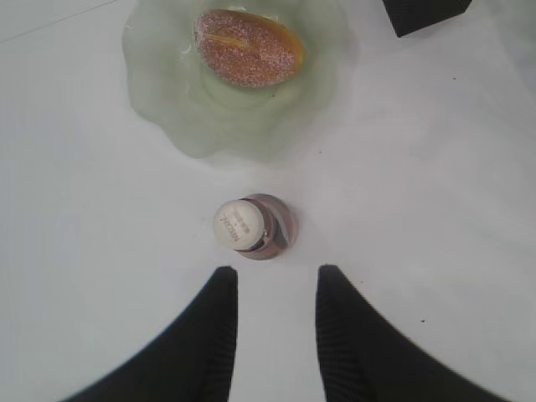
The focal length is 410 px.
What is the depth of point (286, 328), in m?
0.410
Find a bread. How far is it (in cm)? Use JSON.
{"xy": [254, 52], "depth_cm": 38.3}
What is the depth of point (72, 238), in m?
0.453
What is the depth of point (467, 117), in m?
0.408
